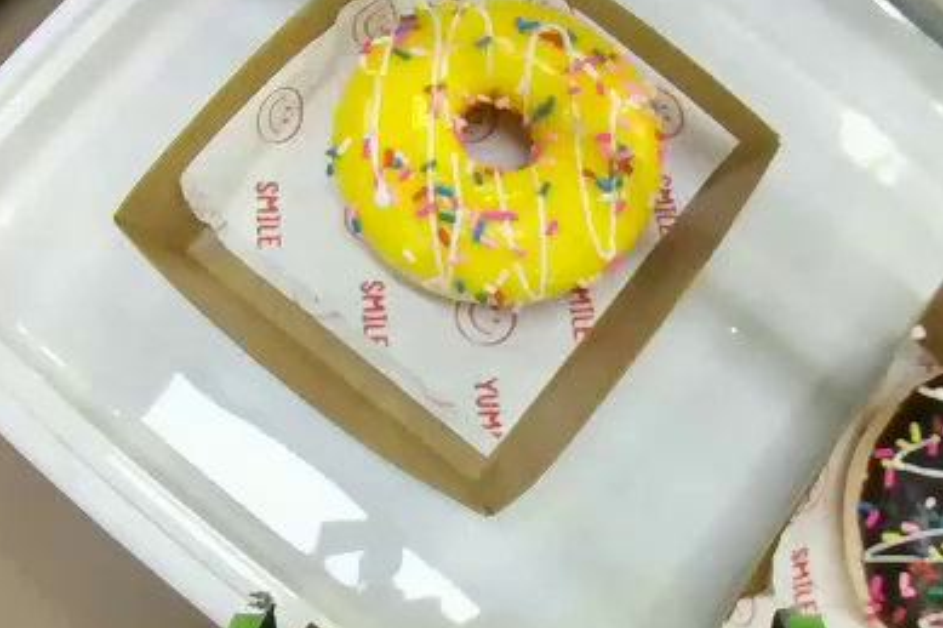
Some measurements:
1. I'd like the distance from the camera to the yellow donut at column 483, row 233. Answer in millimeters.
226 millimeters.
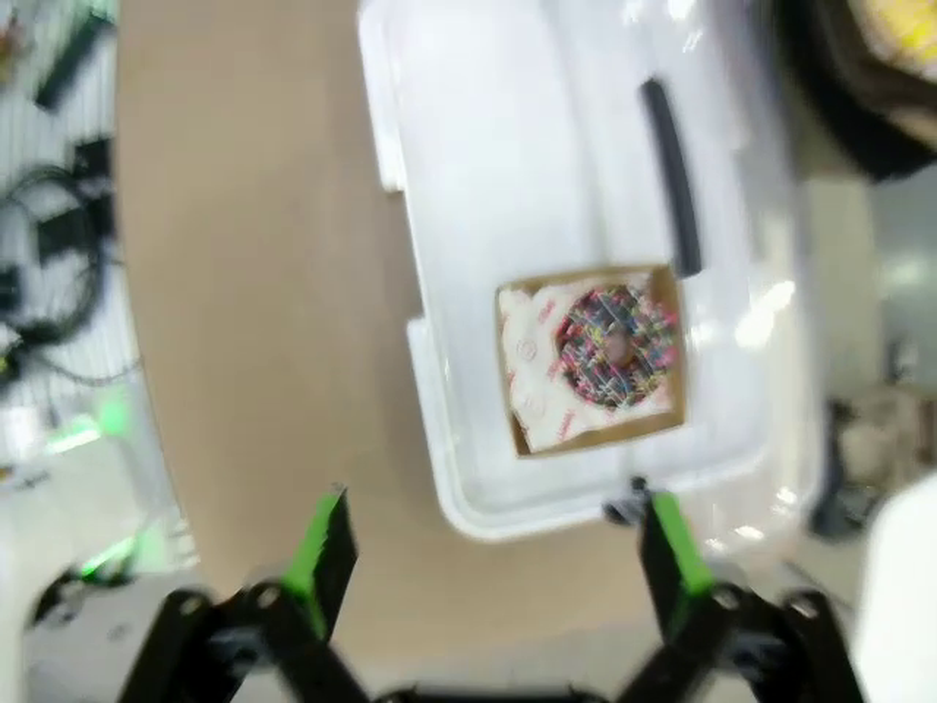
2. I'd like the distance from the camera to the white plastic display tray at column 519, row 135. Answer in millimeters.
397 millimeters.
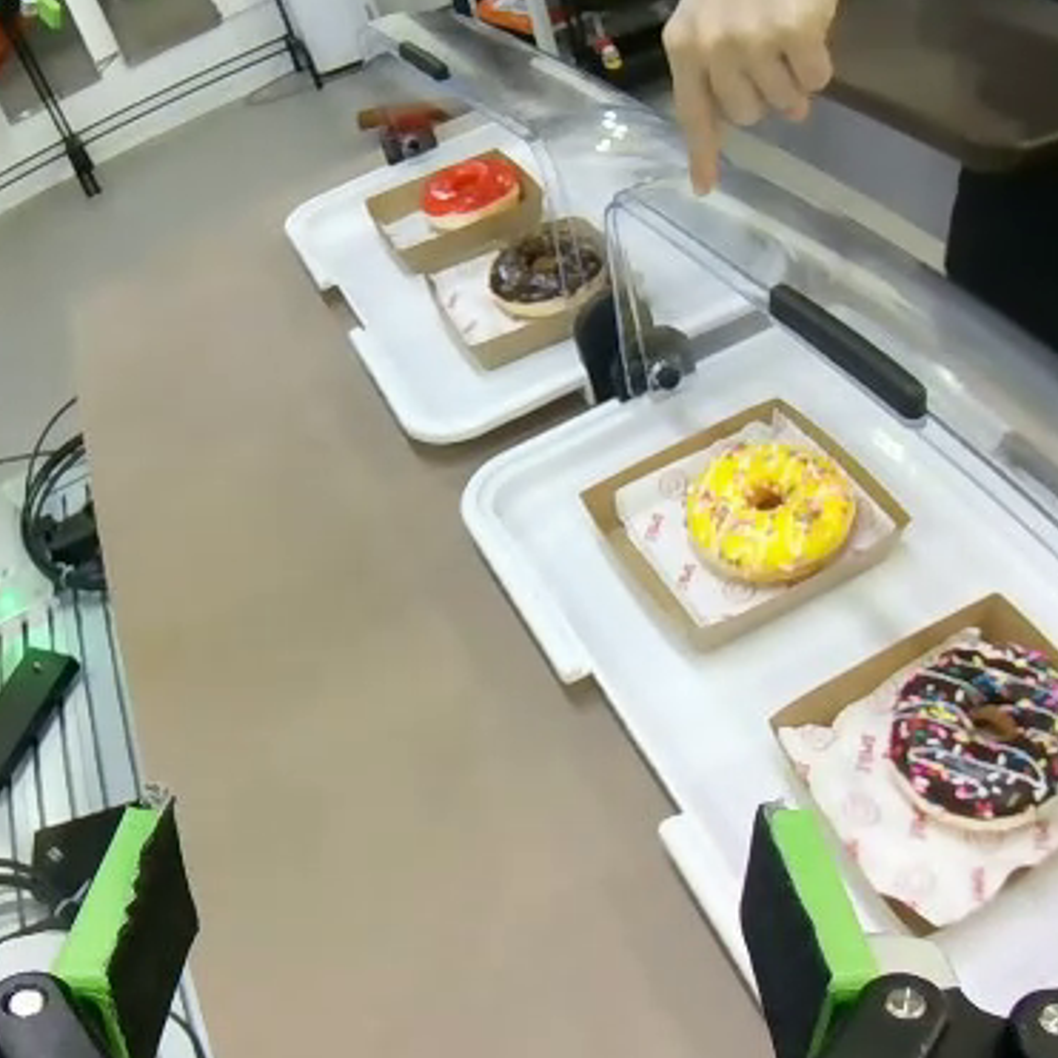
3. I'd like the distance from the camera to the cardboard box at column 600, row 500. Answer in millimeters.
606 millimeters.
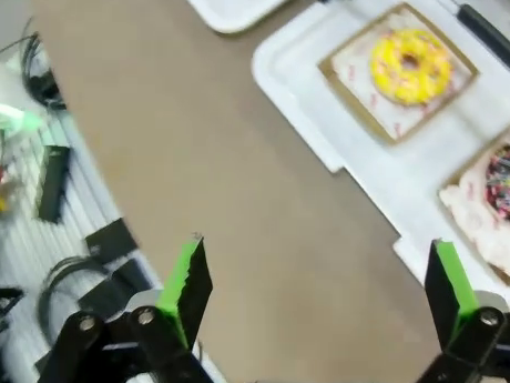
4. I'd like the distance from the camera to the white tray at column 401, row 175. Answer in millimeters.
438 millimeters.
